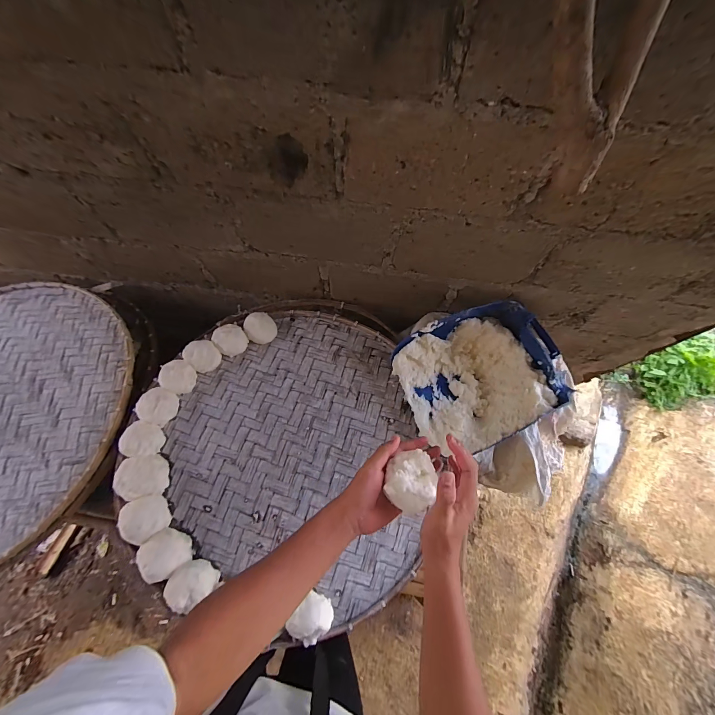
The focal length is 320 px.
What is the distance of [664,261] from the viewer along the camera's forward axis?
0.61 meters

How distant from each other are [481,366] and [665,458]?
119.1cm

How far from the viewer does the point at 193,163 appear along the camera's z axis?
0.54 metres

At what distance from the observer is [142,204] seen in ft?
2.11

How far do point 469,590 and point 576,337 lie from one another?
949 millimetres

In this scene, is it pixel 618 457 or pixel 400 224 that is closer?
pixel 400 224

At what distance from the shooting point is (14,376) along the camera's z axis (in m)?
0.76

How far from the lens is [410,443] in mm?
495

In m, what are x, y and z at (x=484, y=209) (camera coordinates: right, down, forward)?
(0.221, -0.256, 0.557)

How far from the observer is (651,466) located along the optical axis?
1353 mm

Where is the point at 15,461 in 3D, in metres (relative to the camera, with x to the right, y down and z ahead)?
(-0.714, 0.217, 0.670)

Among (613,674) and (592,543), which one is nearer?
(613,674)

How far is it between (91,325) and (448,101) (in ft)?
3.05

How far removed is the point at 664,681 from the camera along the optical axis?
1.03 metres

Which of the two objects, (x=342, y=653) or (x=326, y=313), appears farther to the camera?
(x=326, y=313)

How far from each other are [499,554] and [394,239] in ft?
3.94

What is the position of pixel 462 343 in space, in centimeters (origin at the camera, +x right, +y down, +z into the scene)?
(26.4, -3.6, 80.9)

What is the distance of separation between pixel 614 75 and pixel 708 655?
1751mm

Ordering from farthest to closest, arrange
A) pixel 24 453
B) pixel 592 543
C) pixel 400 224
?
1. pixel 592 543
2. pixel 24 453
3. pixel 400 224

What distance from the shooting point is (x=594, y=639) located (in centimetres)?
112.8

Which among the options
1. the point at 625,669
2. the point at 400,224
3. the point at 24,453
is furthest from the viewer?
the point at 625,669

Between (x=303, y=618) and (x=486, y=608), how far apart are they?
2.921ft

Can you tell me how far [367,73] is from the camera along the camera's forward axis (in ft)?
1.29
